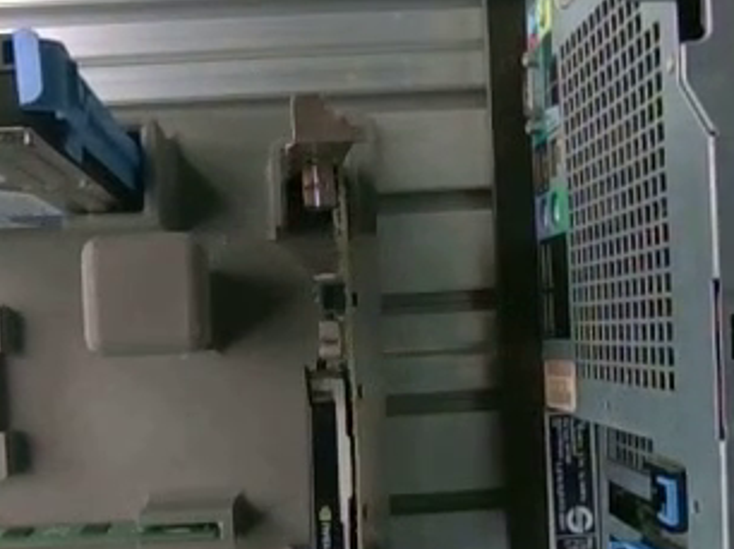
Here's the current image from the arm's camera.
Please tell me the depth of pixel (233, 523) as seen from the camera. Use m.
0.344 m
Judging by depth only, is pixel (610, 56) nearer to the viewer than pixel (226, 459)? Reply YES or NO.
YES
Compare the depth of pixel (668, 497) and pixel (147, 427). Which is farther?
pixel (147, 427)
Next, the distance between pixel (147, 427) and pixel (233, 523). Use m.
0.051 m
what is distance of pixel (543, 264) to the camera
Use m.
0.353 m
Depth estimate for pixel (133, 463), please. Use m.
0.358 m
